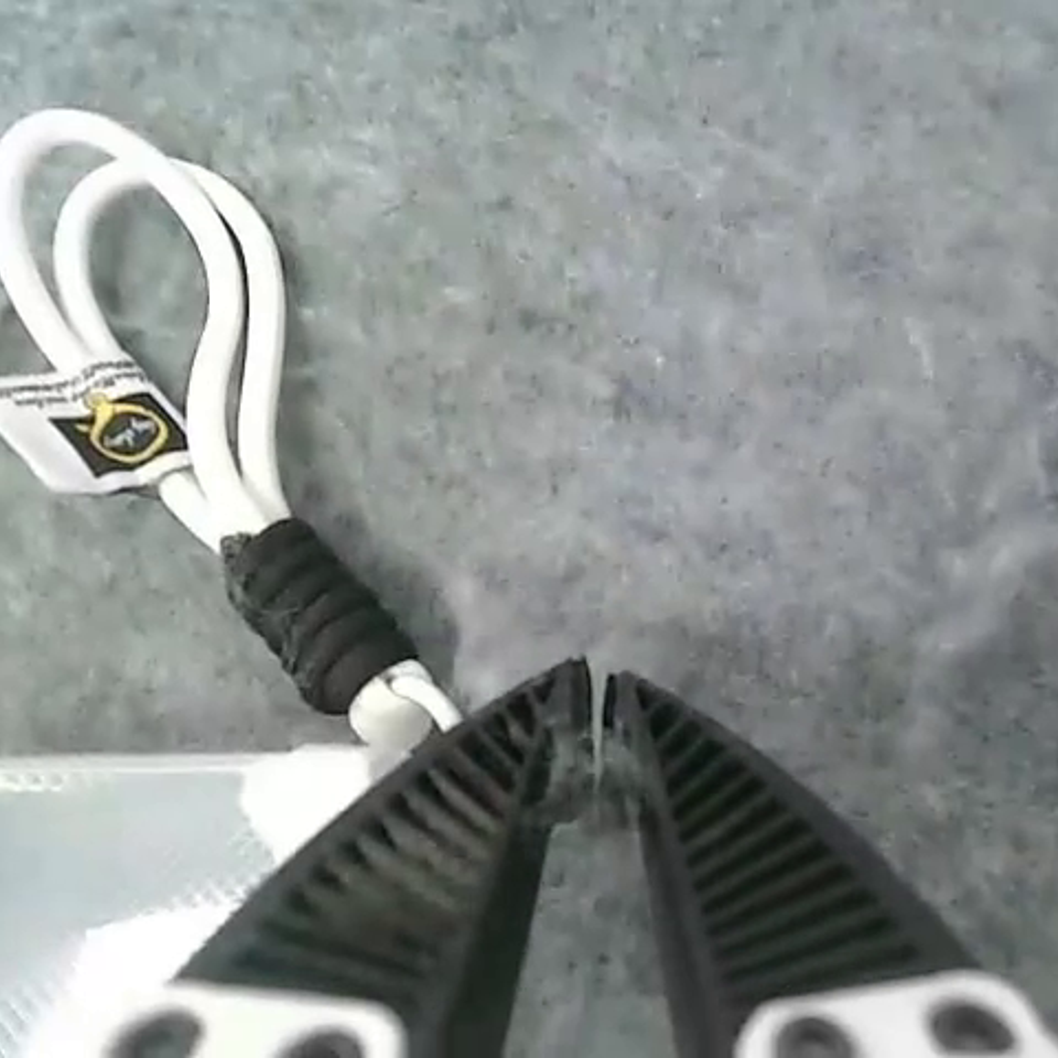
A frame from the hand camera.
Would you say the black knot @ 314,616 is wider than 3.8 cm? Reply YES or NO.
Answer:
NO
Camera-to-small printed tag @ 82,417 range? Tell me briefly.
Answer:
I'd estimate 16.7 cm.
